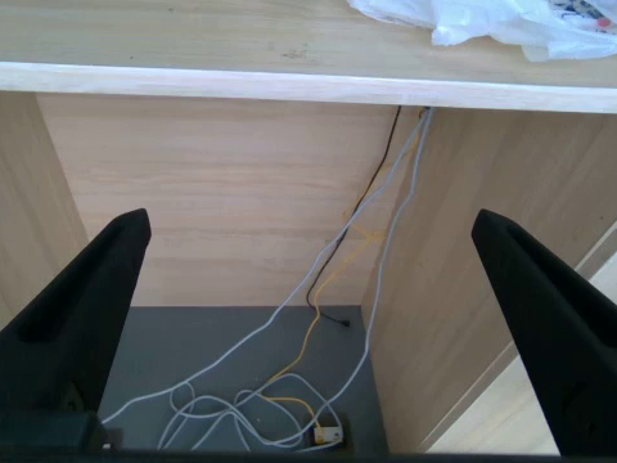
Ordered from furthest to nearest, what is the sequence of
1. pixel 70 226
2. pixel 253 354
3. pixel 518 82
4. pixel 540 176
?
pixel 253 354 → pixel 70 226 → pixel 540 176 → pixel 518 82

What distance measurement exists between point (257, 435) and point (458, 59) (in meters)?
0.98

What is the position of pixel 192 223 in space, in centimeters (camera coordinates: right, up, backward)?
(-28.6, 1.8, -101.3)

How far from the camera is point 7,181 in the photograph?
0.67 metres

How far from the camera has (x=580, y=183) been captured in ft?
1.61

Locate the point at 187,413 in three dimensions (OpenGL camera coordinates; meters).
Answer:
(-0.311, -0.461, -1.048)

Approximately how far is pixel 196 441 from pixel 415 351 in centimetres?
57.6

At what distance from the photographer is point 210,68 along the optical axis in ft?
0.92

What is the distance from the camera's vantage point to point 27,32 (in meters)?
0.29

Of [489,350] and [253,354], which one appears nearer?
[489,350]

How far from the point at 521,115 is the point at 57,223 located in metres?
0.85

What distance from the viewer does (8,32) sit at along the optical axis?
0.29 metres

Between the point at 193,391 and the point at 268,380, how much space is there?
0.20 metres

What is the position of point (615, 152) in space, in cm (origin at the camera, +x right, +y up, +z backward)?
(30.7, 8.0, -45.1)

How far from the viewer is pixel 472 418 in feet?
2.43

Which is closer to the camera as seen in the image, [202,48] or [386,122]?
[202,48]

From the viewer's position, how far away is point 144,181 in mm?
916

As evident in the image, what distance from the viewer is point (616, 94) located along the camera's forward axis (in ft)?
1.06

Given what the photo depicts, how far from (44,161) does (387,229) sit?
0.76 meters

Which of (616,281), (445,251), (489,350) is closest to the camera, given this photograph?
(616,281)

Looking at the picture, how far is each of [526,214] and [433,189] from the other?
25.8 cm

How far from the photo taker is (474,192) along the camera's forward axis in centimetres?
69.3

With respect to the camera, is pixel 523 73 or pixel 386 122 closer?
pixel 523 73
